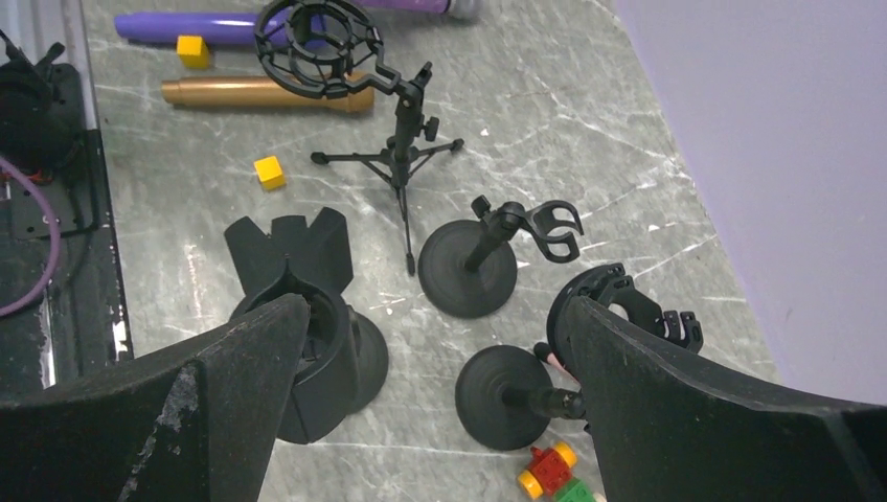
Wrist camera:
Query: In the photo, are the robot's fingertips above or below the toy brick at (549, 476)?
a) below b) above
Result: b
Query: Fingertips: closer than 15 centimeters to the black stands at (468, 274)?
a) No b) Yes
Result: a
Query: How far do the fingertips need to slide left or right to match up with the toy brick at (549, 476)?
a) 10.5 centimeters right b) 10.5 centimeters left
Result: a
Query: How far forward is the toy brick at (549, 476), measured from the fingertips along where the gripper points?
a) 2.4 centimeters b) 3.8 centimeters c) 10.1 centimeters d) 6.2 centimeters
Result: b
